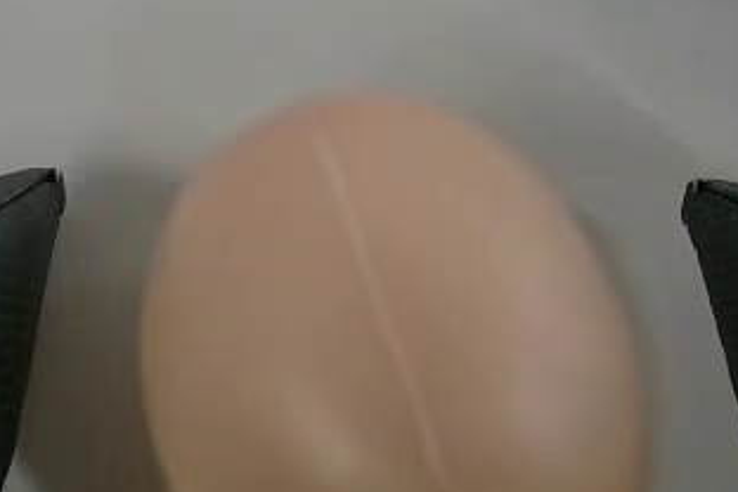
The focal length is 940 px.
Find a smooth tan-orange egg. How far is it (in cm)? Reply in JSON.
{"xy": [393, 393], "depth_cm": 7.4}
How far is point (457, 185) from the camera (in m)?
0.087
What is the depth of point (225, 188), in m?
0.086
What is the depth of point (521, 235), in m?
0.088
